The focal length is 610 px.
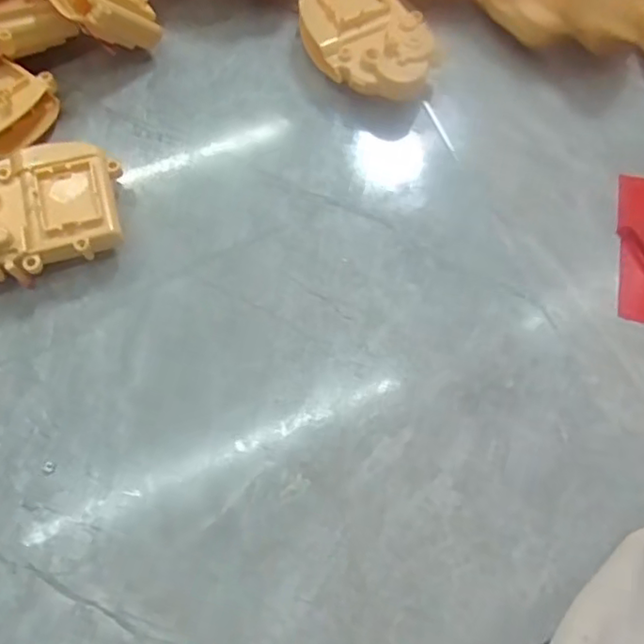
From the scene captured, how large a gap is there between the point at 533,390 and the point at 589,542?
0.273ft

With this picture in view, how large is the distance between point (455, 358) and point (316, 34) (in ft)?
0.76

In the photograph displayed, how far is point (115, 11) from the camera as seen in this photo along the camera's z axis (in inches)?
14.27

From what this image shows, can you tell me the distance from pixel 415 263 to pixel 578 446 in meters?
0.14

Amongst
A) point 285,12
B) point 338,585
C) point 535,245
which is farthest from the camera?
point 285,12

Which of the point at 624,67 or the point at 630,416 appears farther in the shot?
the point at 624,67

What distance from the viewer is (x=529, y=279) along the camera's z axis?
372mm

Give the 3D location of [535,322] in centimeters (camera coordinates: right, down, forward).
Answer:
(12.9, -0.1, 36.5)

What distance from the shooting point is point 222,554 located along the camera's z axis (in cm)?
32.6

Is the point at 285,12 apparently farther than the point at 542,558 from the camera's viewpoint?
Yes

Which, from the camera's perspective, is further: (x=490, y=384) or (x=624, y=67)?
(x=624, y=67)

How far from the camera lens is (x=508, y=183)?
1.280 feet

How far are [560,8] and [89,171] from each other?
326 mm

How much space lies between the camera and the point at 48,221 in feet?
1.12

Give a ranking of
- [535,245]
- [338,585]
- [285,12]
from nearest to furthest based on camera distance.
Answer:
[338,585], [535,245], [285,12]

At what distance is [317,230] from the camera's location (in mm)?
381

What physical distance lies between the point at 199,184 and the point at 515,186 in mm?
204

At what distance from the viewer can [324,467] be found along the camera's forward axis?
0.34 m

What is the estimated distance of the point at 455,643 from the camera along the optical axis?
31.5 cm

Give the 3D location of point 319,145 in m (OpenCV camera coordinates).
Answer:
(-0.002, -0.117, 0.394)

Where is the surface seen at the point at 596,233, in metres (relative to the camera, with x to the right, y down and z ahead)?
(0.175, -0.057, 0.382)

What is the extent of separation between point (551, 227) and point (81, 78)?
0.33 m

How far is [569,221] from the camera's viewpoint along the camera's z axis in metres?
0.39
